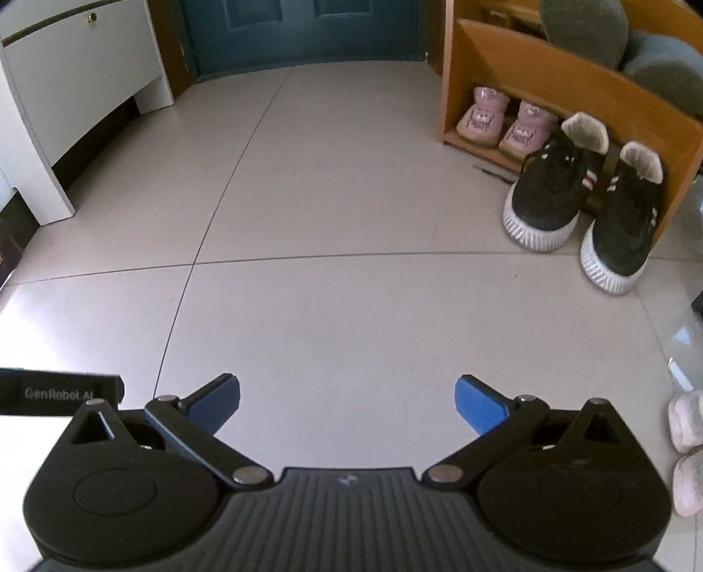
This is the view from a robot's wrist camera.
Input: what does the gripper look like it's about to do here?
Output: probably tidying up shoes
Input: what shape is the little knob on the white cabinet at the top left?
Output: small and round
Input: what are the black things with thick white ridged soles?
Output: they're a pair of black shoes with pale lining.
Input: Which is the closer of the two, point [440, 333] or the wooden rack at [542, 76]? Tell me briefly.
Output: For point [440, 333] versus the wooden rack at [542, 76], closer to the camera is point [440, 333].
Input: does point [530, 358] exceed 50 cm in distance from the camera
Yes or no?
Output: no
